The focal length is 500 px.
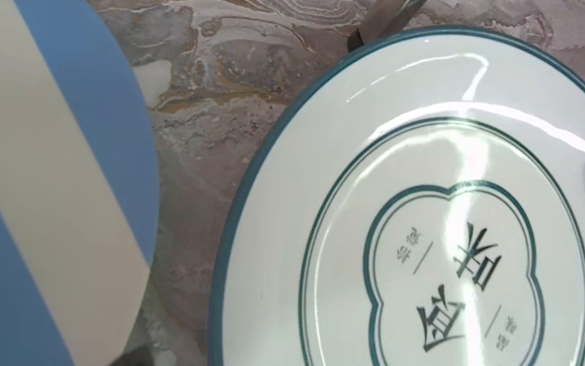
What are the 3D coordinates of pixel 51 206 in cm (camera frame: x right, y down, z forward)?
(-7.4, 0.5, 18.4)

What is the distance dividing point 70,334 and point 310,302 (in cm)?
7.4

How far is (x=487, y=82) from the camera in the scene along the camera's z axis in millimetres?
204

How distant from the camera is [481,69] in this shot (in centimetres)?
20.2

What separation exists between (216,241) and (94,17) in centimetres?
8.6

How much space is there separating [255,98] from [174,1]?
1.93 inches

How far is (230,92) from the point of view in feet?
0.691

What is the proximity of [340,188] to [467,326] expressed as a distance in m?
0.076

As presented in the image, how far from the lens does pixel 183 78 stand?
0.678ft

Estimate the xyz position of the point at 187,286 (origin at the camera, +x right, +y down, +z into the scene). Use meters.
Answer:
(-0.034, 0.031, 0.196)

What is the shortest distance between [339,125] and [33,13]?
4.37 inches

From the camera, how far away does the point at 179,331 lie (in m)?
0.193

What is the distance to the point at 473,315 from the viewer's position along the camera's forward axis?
0.684ft

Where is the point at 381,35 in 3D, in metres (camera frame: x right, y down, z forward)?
(0.038, -0.059, 0.207)

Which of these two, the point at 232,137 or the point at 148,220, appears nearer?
the point at 148,220

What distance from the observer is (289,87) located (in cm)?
21.8

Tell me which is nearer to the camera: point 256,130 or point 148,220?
point 148,220

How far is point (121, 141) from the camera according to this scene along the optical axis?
0.189 meters

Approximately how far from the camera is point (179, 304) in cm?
19.4
